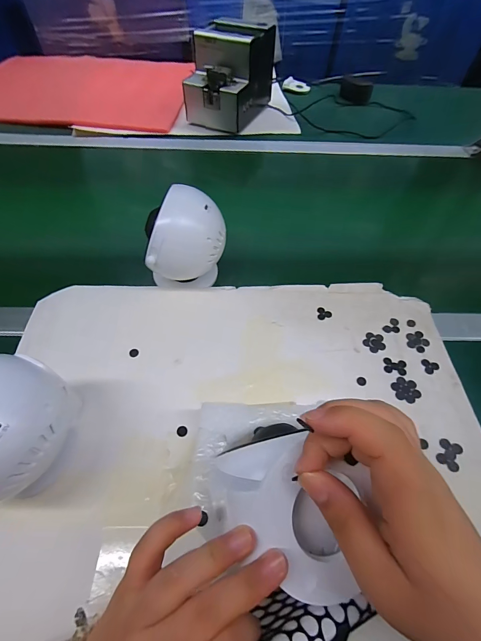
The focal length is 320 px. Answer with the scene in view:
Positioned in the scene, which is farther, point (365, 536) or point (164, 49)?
point (164, 49)

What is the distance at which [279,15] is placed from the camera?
845 millimetres

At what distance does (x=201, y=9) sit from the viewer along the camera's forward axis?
83.5 centimetres

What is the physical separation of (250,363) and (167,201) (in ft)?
0.65

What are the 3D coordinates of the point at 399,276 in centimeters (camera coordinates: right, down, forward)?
(51.8, -14.3, 104.5)

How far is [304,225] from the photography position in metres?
1.17

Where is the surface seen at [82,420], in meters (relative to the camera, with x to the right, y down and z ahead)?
(-0.157, 0.099, 0.318)

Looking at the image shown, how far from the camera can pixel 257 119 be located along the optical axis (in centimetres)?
72.3

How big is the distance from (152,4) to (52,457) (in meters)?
1.07

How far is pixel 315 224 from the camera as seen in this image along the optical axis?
1.17 meters

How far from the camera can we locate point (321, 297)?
418 mm

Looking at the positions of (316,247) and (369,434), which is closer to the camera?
(369,434)

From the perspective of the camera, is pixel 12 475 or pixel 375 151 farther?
pixel 375 151

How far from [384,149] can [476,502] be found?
0.69 meters

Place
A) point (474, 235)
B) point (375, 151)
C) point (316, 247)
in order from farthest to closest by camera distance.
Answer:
point (316, 247) → point (474, 235) → point (375, 151)

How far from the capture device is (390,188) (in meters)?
1.11

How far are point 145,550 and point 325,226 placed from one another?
3.789 ft

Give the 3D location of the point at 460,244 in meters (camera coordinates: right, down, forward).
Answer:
(0.608, -0.211, 0.884)

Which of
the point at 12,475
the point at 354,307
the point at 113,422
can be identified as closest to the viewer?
the point at 12,475

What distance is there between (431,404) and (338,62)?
1028 mm

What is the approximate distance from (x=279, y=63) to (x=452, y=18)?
17.80 inches

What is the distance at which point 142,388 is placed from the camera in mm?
346

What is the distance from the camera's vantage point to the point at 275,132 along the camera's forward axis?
700 millimetres
